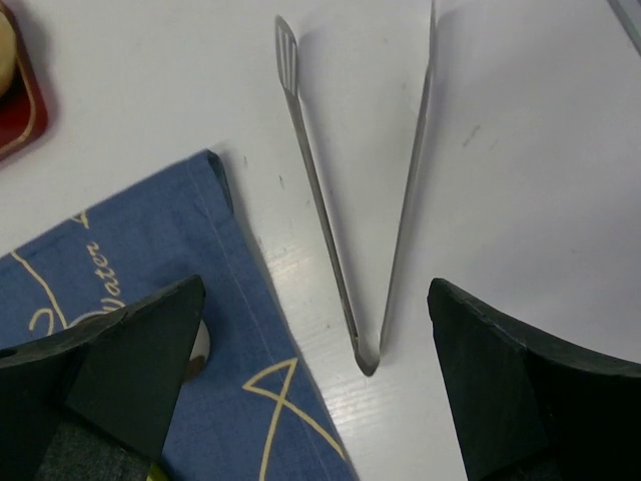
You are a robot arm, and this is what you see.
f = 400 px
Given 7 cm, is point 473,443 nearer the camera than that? No.
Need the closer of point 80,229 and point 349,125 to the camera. point 349,125
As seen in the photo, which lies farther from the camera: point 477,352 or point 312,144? point 312,144
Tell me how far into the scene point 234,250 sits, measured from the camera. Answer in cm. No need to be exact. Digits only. 32
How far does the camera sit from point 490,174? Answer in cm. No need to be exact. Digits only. 29
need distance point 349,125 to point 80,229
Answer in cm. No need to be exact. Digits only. 26
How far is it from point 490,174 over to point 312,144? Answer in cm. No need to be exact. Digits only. 14
